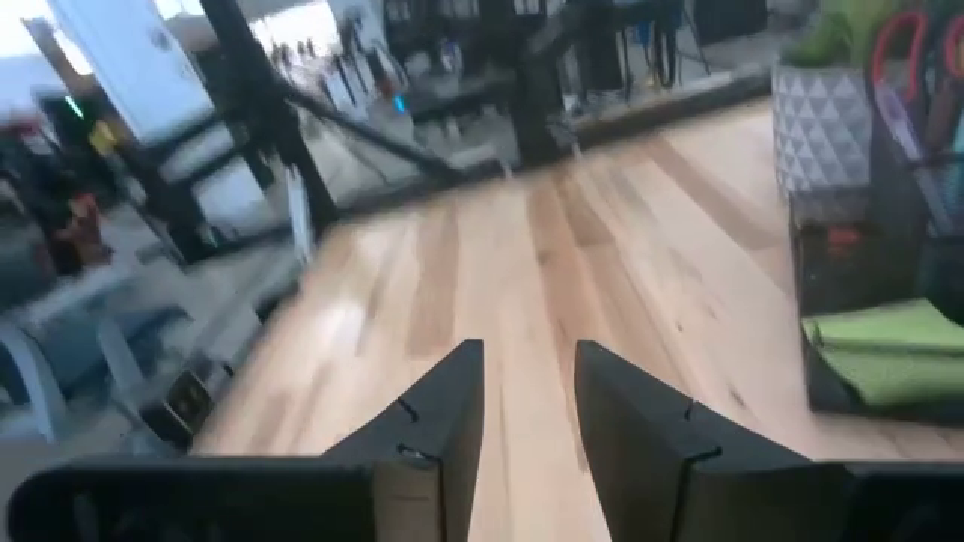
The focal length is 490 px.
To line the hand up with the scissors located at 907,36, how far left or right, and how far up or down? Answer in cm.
27.7 to the right / 9.0 up

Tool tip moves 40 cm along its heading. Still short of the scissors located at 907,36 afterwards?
no

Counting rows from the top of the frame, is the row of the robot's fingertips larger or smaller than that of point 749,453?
smaller

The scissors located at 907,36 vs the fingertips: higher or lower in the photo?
higher

